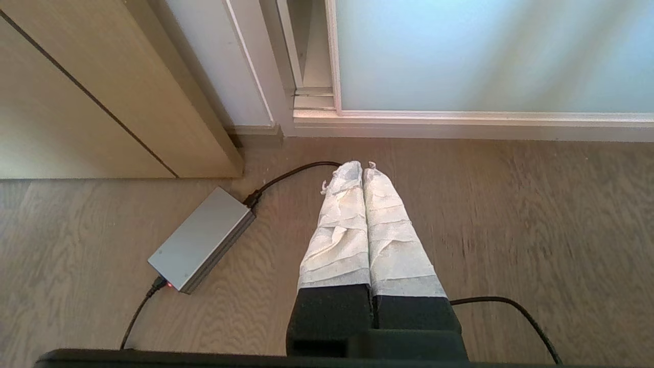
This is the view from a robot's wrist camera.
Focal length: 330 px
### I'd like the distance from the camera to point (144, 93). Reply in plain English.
The distance from the camera to point (144, 93) is 51.0 centimeters.

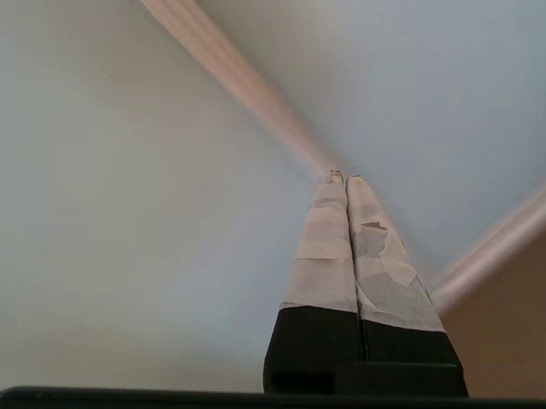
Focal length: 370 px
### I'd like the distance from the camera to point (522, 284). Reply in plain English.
The distance from the camera to point (522, 284) is 81.0 centimeters.

